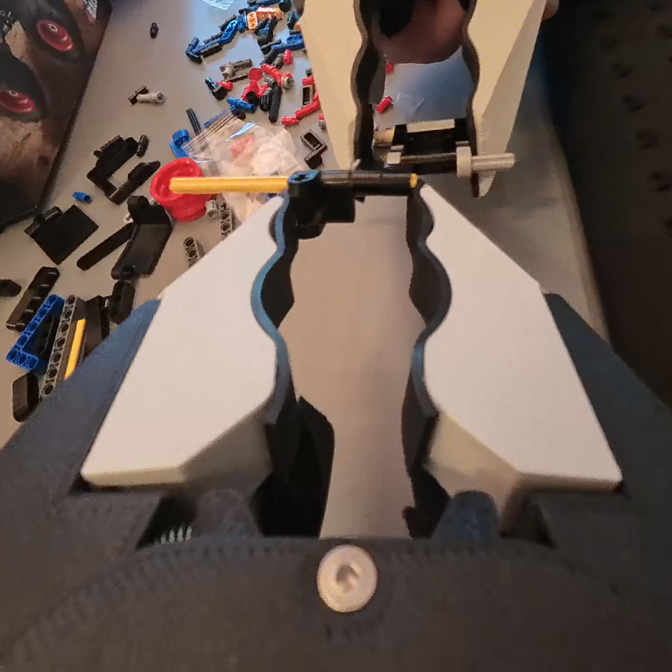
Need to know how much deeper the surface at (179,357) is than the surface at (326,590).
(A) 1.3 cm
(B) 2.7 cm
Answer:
B
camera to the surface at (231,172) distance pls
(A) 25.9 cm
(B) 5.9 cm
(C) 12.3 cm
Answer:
A
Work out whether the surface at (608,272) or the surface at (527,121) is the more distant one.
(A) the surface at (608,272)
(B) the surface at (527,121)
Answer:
B
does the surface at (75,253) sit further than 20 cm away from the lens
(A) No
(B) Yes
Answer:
B
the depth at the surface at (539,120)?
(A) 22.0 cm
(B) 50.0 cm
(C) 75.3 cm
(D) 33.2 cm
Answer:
A
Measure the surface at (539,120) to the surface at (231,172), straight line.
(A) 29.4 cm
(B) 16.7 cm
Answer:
B
